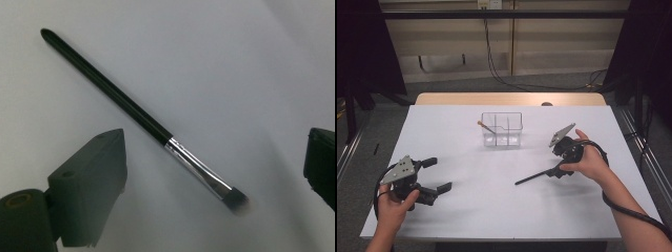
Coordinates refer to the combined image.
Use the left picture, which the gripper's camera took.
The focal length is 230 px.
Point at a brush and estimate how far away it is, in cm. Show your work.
Position in the image: (131, 111)
Endpoints: (41, 35), (242, 205)
Size in pixels = sqrt((242 - 41)**2 + (205 - 35)**2) = 263 px
Real size ~ 15.0 cm
Depth = focal length * real size / size in pixels = 230 * 15.0 / 263 = 13.1 cm
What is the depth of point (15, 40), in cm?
13.8
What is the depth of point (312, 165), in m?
0.089
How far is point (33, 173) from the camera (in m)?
0.123
